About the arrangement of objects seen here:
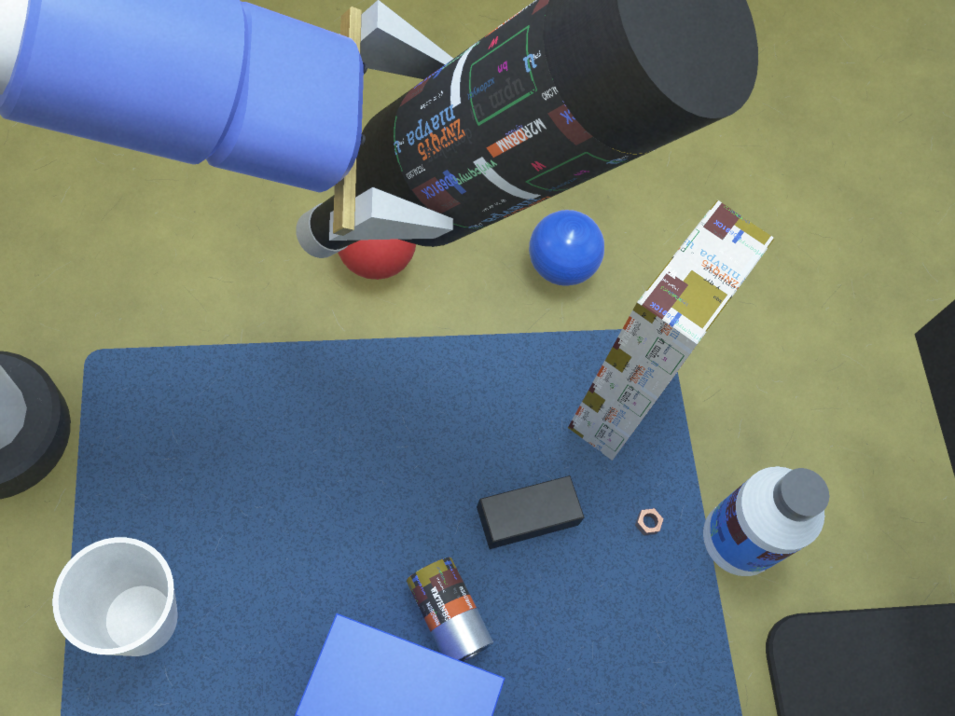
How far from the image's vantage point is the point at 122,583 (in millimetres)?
637

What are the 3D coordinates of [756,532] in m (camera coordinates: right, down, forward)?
(0.174, 0.109, 0.631)

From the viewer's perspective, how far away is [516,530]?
67.3 cm

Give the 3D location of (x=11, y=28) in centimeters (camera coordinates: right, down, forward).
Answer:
(-16.3, -11.6, 35.5)

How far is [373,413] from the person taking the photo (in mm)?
719

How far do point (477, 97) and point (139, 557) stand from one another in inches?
14.03

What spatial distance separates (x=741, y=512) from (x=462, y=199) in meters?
0.301

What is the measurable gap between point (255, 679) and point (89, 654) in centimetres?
10.4

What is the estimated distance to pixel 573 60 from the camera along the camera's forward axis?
0.374m

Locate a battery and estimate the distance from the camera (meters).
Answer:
[449, 610], 0.636 meters

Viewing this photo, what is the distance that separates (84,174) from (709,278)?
1.603 feet

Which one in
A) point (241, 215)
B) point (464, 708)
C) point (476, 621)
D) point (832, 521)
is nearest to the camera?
point (464, 708)

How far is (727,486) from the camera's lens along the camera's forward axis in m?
0.728

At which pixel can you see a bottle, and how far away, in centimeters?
[550, 107], 39.1 centimeters

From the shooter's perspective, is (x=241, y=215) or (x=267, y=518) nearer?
(x=267, y=518)

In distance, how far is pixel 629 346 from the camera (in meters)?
0.591

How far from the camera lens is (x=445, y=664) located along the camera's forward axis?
0.587 meters

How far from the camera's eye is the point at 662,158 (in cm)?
84.1

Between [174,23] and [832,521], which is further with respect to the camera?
[832,521]
